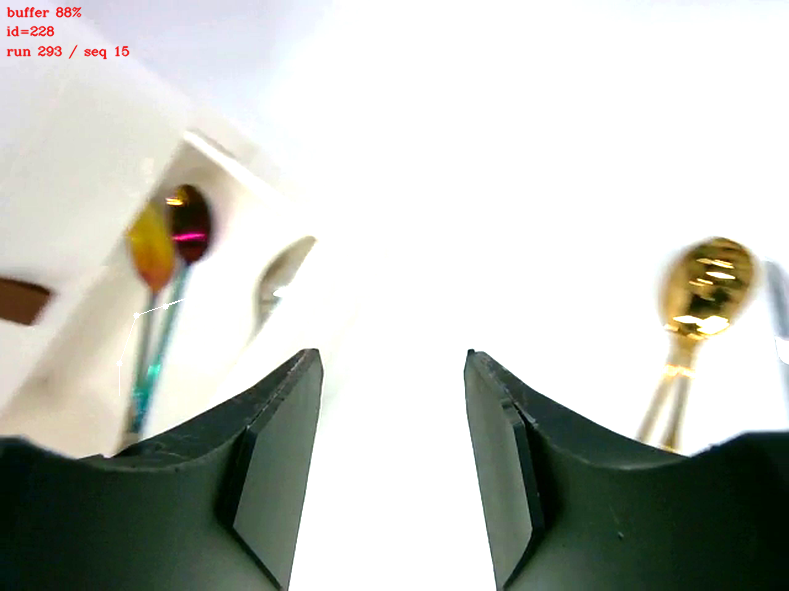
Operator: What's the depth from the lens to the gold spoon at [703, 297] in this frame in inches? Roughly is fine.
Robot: 10 inches.
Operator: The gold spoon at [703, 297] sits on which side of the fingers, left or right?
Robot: Right.
